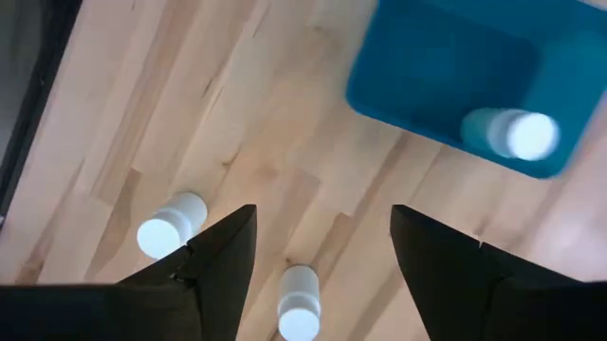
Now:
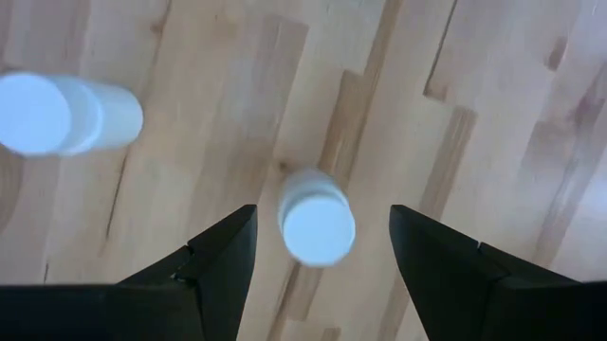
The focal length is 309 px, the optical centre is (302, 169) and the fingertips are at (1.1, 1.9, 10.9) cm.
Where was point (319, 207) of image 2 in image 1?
[301, 316]
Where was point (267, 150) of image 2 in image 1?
[280, 249]
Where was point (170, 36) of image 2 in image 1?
[234, 171]
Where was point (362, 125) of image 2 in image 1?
[344, 247]
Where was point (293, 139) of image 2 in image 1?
[297, 247]
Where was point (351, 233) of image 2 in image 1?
[316, 332]
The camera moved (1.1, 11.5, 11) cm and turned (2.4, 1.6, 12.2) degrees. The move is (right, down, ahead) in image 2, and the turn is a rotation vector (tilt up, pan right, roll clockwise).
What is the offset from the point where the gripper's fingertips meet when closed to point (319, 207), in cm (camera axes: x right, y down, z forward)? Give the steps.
Same point in image 1: (301, 316)
Lens distortion: small
Corrected for the turn = (301, 316) rotated by (-2.4, -1.6, -12.2) degrees = (325, 330)
Shift in y = 330 − 207 = 123 px
Pixels from centre = 330 − 169 = 161 px
Depth = (focal length × move down − pixels from centre × move ahead) / shift = (309 × 11.5 − 161 × 11) / 123 = (3553.5 − 1771) / 123 = 1782.5 / 123 = 14.5 cm
Right of the camera = (x − centre x) × depth / focal length = (319 − 302) × 14.5 / 309 = 0.8 cm
Down from the camera = (y − centre y) × depth / focal length = (207 − 169) × 14.5 / 309 = 1.8 cm
Offset = (right, down, depth) − fingertips = (0.8, 1.8, 14.5) − (1.1, 1.9, 10.9) = (-0.3, -0.1, 3.6) cm
Between the fingers? no
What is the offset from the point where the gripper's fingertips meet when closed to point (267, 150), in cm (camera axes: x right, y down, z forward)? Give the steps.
Same point in image 1: (280, 249)
Lens distortion: small
Corrected for the turn = (280, 249) rotated by (-2.4, -1.6, -12.2) degrees = (290, 267)
Shift in y = 267 − 150 = 117 px
Pixels from centre = 267 − 169 = 98 px
Depth = (focal length × move down − pixels from centre × move ahead) / shift = (309 × 11.5 − 98 × 11) / 117 = (3553.5 − 1078) / 117 = 2475.5 / 117 = 21.2 cm
Right of the camera = (x − centre x) × depth / focal length = (267 − 302) × 21.2 / 309 = -2.4 cm
Down from the camera = (y − centre y) × depth / focal length = (150 − 169) × 21.2 / 309 = -1.3 cm
Offset = (right, down, depth) − fingertips = (-2.4, -1.3, 21.2) − (1.1, 1.9, 10.9) = (-3.5, -3.2, 10.3) cm
Between the fingers? no
